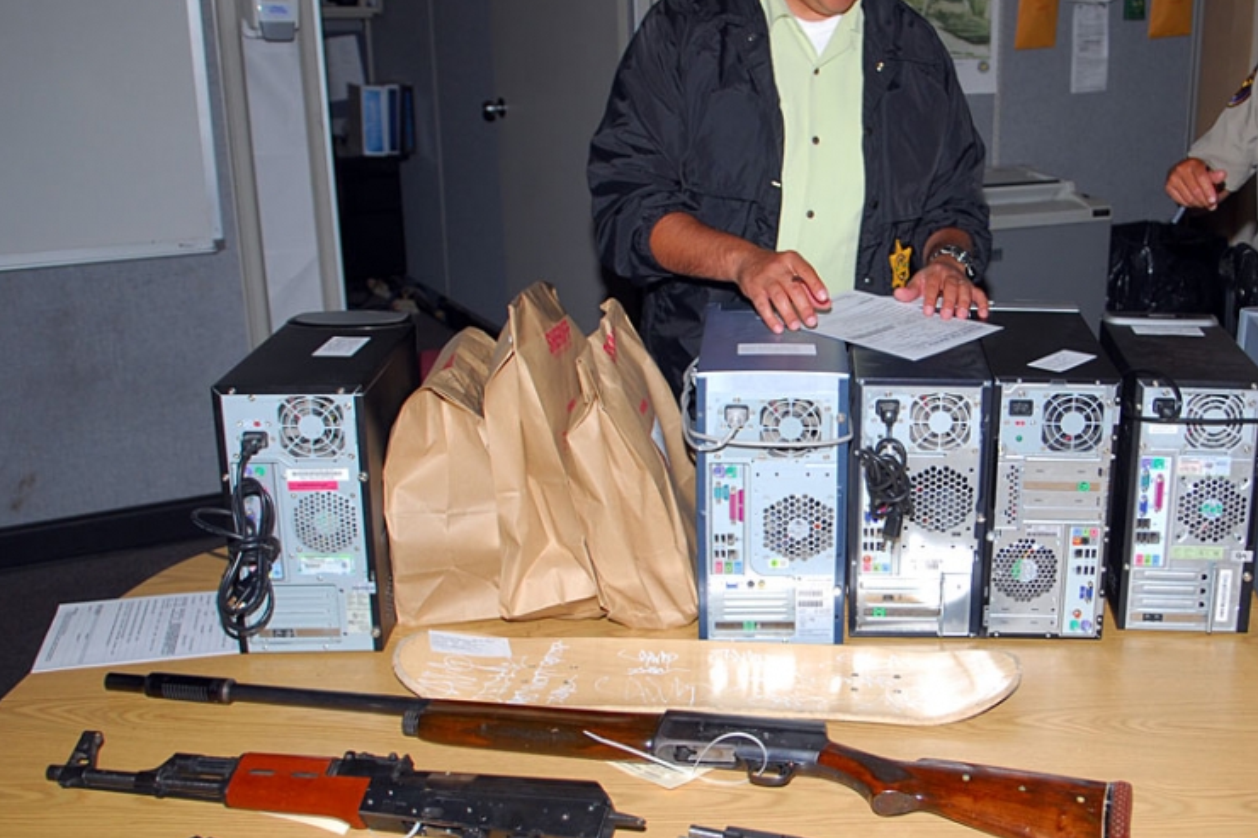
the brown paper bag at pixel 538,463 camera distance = 8 feet
